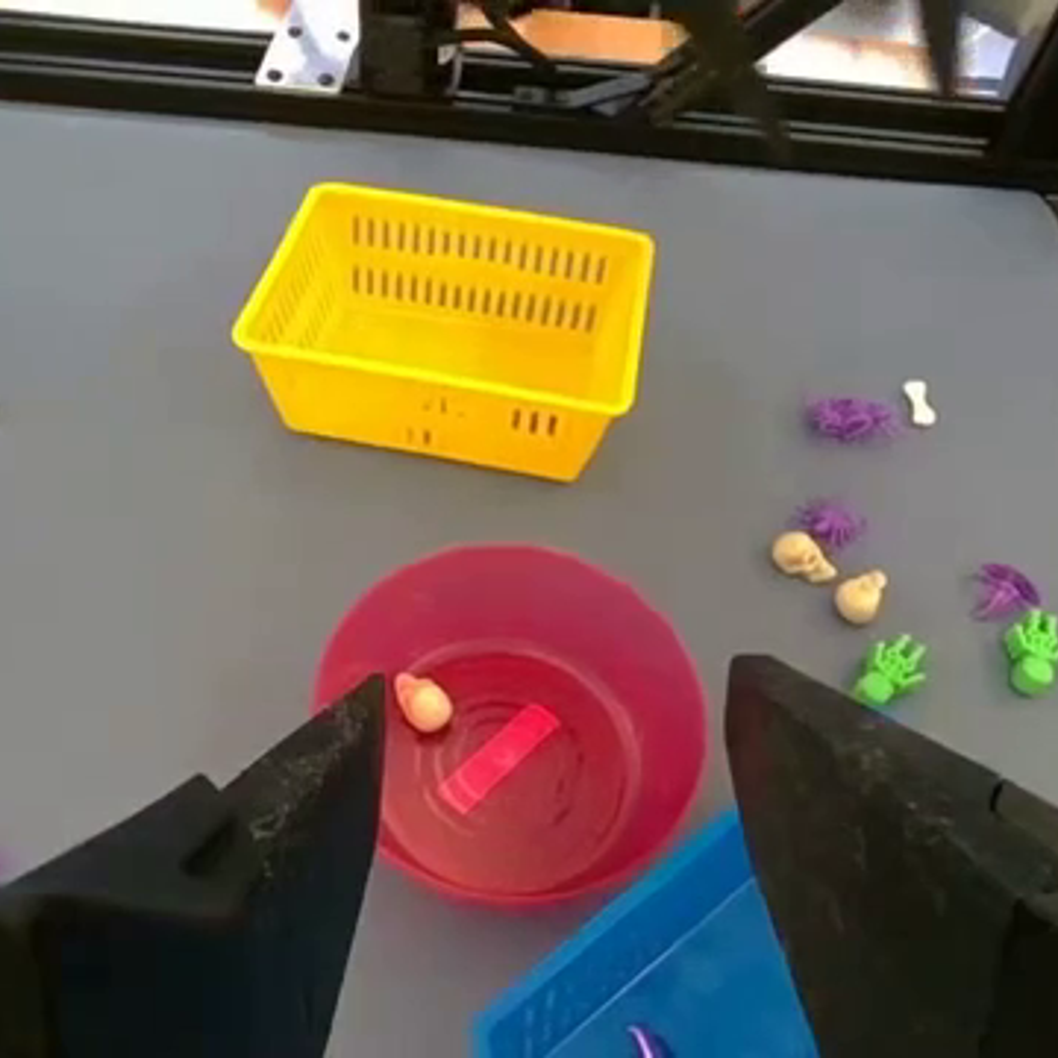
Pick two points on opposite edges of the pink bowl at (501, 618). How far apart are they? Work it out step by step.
True size ≈ 11.6 cm
Edges: (446, 551), (594, 887)
Size in pixels = √((594 - 446)² + (887 - 551)²) = 367 px
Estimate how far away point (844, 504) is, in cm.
39.9
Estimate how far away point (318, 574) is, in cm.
36.5
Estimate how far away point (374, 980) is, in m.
0.28
